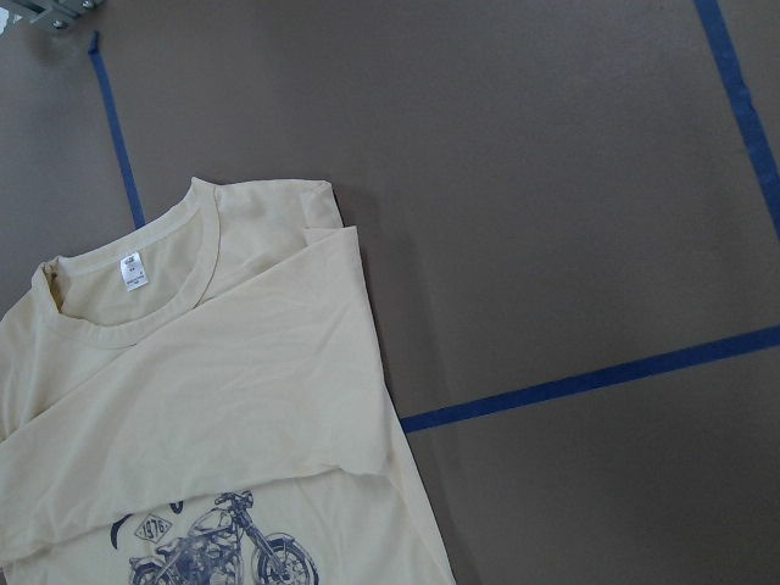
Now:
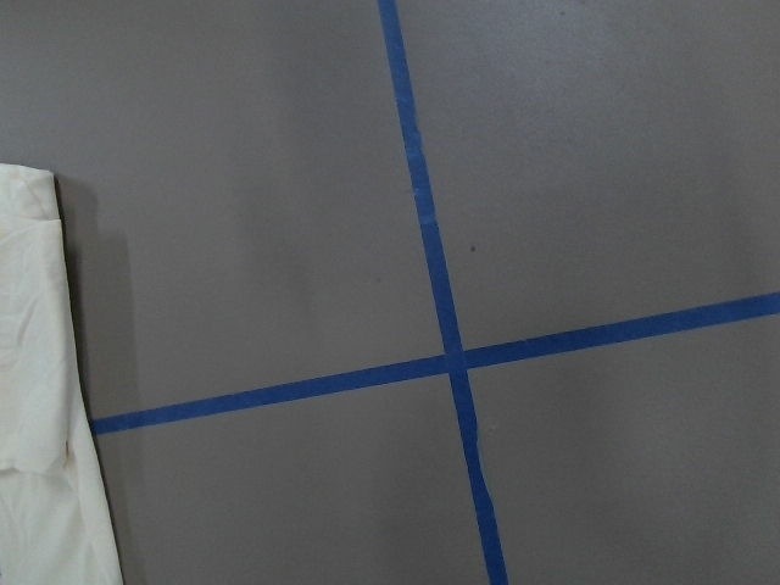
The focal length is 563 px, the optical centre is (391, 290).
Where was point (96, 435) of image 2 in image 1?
[406, 434]
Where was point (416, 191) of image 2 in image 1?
[746, 154]
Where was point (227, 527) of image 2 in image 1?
[561, 514]
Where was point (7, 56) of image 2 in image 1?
[264, 76]
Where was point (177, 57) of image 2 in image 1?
[450, 52]
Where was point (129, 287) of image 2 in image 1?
[424, 285]
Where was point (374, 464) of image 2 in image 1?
[728, 440]
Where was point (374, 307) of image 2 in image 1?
[710, 279]
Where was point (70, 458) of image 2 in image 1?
[389, 456]
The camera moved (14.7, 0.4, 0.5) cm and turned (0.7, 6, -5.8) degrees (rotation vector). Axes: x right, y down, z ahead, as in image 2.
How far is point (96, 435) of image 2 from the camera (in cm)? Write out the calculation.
Match in image 1: (406, 434)
Lens distortion: small
With the camera's turn undone = (406, 434) rotated by (-0.7, -6, 5.8) degrees = (332, 440)
Shift in x = 332 - 96 = 236 px
Pixels from centre = 332 - 391 = -59 px
Depth = (focal length · move right - pixels from centre · move ahead) / shift = (563 · 14.7 - (-59) · 0.5) / 236 = (8276.1 - (-29.5)) / 236 = 8305.6 / 236 = 35.2 cm
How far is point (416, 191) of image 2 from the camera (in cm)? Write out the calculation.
Match in image 1: (746, 154)
Lens distortion: small
With the camera's turn undone = (746, 154) rotated by (-0.7, -6, 5.8) degrees = (678, 200)
Shift in x = 678 - 416 = 262 px
Pixels from centre = 678 - 391 = 287 px
Depth = (focal length · move right - pixels from centre · move ahead) / shift = (563 · 14.7 - 287 · 0.5) / 262 = (8276.1 - 143.5) / 262 = 8132.6 / 262 = 31.0 cm
